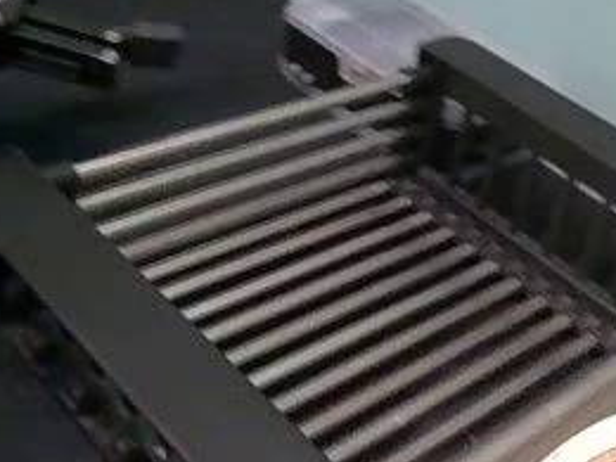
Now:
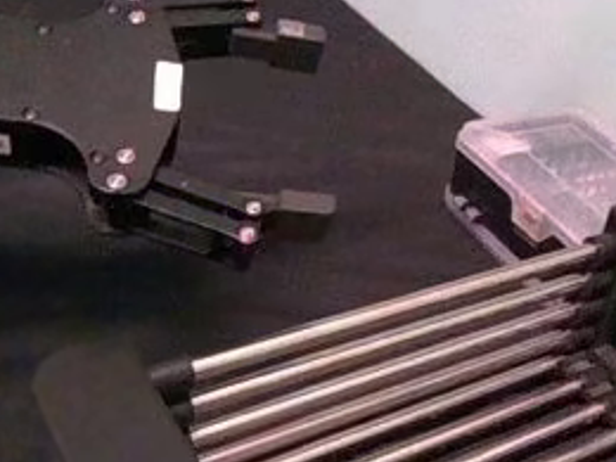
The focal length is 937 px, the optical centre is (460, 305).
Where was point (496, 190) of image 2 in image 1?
[324, 53]
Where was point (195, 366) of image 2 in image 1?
[78, 170]
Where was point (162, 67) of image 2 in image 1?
out of view
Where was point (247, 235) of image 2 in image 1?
[110, 57]
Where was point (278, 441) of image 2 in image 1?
[154, 248]
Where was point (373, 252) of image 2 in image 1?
[220, 116]
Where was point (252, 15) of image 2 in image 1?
out of view
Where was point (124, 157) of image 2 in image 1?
out of view
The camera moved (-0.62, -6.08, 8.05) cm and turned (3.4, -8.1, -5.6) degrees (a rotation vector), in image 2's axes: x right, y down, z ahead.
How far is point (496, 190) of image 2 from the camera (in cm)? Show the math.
In image 1: (324, 53)
Lens distortion: small
Corrected for the turn = (324, 53) rotated by (-3.4, 8.1, 5.6) degrees = (480, 108)
Disparity in y = 108 - 190 = -82 px
Pixels from centre = 108 - 305 = -197 px
Depth = (focal length * move down - pixels from centre * move ahead) / disparity = (937 * (-6.08) - (-197) * 8.05) / (-82) = (-5696.96 - (-1585.85)) / (-82) = -4111.11 / (-82) = 50.1 cm
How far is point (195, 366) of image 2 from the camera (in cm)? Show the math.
In image 1: (78, 170)
Lens distortion: small
Corrected for the turn = (78, 170) rotated by (-3.4, 8.1, 5.6) degrees = (238, 203)
Disparity in y = 203 - 366 = -163 px
Pixels from centre = 203 - 305 = -102 px
Depth = (focal length * move down - pixels from centre * move ahead) / disparity = (937 * (-6.08) - (-102) * 8.05) / (-163) = (-5696.96 - (-821.1)) / (-163) = -4875.86 / (-163) = 29.9 cm
